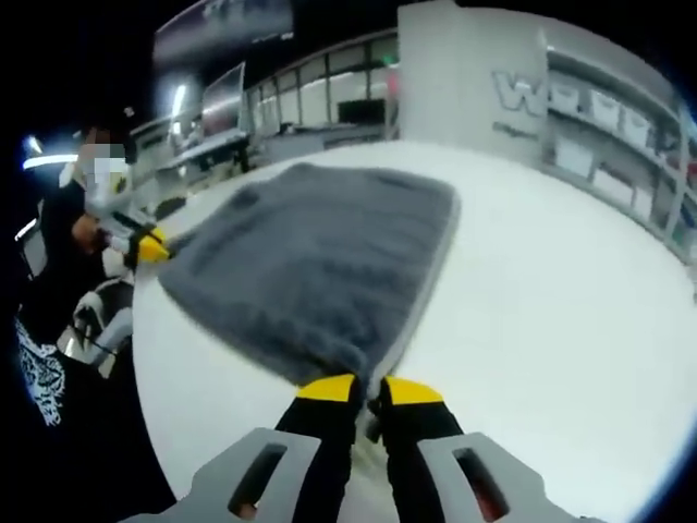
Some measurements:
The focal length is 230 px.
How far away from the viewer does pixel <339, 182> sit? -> 36.5cm
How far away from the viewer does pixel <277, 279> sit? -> 18.3cm
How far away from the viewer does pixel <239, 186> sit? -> 47.6cm
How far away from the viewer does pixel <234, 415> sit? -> 10.3cm
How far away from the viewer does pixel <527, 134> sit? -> 163.2cm
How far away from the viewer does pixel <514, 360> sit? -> 12.5cm
